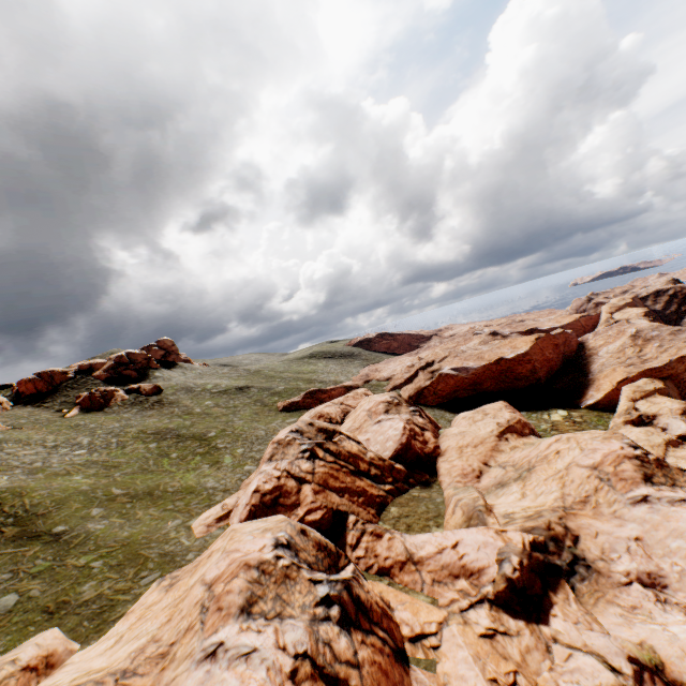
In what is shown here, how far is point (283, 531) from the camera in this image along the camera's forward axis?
19812 mm

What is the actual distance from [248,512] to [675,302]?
102959mm

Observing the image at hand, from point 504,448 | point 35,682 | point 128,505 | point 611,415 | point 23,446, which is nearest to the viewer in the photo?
point 35,682

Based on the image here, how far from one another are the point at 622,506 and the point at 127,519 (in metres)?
38.4

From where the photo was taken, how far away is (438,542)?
2466 centimetres

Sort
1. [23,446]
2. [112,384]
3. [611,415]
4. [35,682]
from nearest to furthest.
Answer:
[35,682] → [23,446] → [611,415] → [112,384]

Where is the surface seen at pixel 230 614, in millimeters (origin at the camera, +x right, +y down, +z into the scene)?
(-4927, 11951, 15086)

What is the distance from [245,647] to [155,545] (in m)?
17.2

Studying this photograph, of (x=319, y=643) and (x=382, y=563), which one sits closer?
(x=319, y=643)

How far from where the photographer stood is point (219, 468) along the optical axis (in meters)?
38.8

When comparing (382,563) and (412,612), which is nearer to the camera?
(412,612)

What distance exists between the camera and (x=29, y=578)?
22.8 m

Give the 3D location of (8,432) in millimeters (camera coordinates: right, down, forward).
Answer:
(-43884, 11726, 44938)

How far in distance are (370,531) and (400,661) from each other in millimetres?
9207

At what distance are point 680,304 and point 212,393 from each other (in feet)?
345

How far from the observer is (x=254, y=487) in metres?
27.3

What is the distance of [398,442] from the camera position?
37344 mm

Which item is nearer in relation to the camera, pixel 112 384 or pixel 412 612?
pixel 412 612

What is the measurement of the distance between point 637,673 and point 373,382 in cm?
5764

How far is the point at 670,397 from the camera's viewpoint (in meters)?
45.7

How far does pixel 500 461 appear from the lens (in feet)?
117

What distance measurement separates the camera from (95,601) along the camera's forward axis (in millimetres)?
21469

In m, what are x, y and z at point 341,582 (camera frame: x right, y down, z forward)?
(-0.08, 11.91, 17.05)
